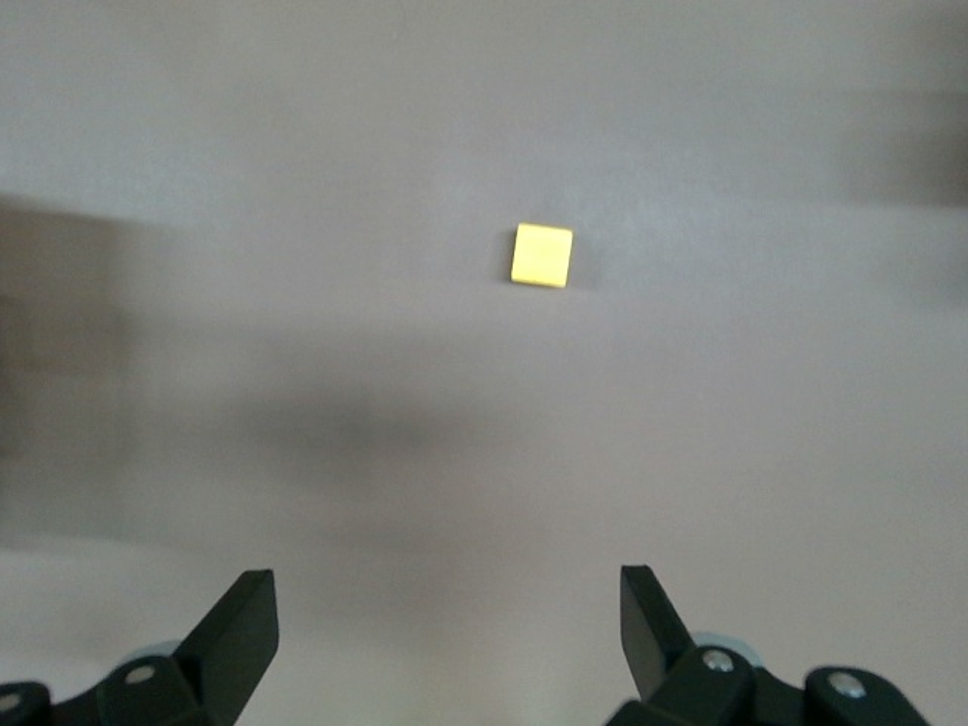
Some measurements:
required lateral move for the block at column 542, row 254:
right
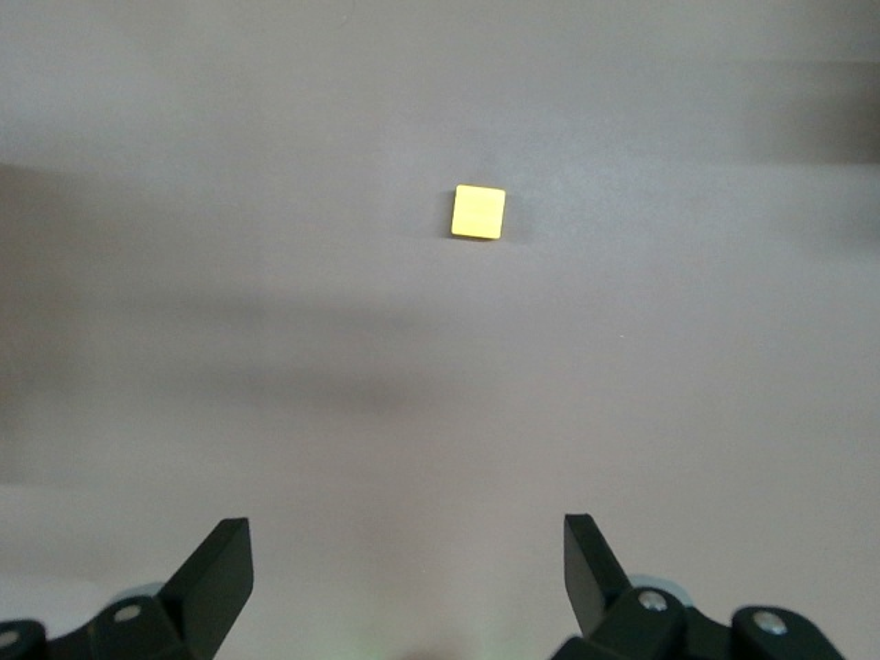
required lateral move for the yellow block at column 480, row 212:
right
